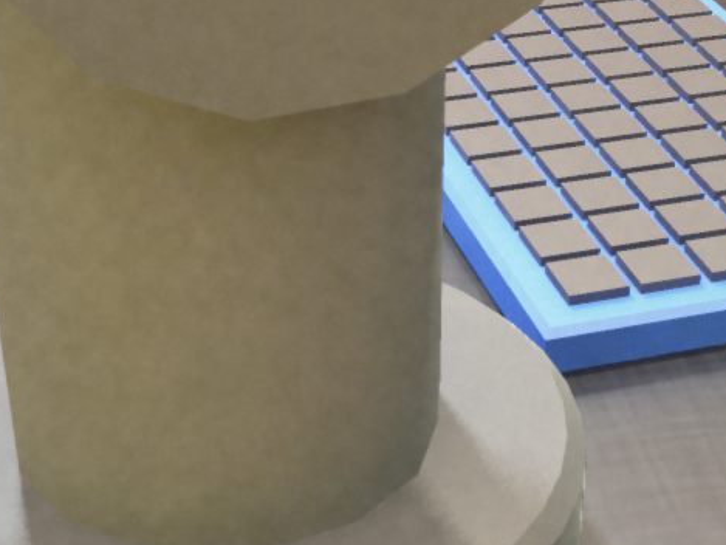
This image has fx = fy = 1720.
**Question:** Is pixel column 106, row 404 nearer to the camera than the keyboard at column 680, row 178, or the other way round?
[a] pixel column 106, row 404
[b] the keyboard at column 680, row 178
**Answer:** [a] pixel column 106, row 404

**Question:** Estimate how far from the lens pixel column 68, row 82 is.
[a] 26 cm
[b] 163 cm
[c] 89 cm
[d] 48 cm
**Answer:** [a] 26 cm

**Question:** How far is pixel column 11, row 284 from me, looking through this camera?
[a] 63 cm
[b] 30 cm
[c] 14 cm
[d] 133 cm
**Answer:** [b] 30 cm

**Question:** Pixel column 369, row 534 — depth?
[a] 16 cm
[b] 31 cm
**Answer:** [b] 31 cm

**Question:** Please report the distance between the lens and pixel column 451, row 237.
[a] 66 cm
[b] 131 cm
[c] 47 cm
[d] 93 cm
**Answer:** [c] 47 cm

